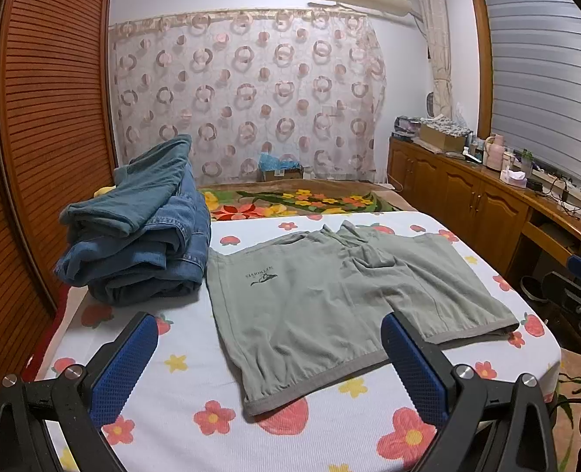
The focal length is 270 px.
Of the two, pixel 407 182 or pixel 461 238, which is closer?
pixel 461 238

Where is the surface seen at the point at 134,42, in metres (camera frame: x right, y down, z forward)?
(-1.249, -1.643, 1.528)

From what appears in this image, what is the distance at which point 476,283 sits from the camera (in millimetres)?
352

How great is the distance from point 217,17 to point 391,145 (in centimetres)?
186.7

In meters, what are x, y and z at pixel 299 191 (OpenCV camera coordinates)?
(0.053, -0.247, 1.478)

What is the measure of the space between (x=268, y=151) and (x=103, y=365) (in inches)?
87.90

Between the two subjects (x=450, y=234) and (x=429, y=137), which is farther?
(x=429, y=137)

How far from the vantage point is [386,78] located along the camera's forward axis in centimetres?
199.1

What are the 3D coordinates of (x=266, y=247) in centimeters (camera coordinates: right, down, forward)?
(-3.9, 1.9, 44.2)

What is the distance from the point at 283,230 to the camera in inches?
20.07

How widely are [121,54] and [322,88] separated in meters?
1.762

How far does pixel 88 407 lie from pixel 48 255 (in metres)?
0.913

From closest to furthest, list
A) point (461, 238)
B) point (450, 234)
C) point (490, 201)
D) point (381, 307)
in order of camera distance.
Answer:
1. point (381, 307)
2. point (450, 234)
3. point (490, 201)
4. point (461, 238)

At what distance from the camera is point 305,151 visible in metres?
2.198

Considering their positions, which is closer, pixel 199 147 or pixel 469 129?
pixel 469 129

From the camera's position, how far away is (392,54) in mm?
1878

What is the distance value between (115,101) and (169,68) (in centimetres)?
56.4

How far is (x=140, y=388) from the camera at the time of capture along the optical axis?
8.05 inches

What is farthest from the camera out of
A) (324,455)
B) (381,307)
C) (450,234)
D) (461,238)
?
(461,238)

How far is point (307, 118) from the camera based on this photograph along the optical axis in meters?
2.079

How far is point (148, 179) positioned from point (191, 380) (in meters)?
0.263

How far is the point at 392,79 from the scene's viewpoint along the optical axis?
78.48 inches

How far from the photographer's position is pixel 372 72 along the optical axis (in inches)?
76.24
